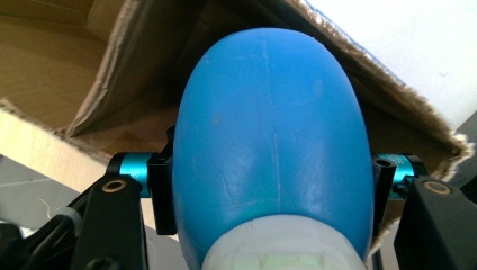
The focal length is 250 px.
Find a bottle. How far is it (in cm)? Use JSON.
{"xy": [270, 140], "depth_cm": 6.8}
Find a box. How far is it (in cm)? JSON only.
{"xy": [101, 72], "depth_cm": 9.3}
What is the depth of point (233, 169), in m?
0.066
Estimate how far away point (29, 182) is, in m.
1.096
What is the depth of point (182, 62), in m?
0.248
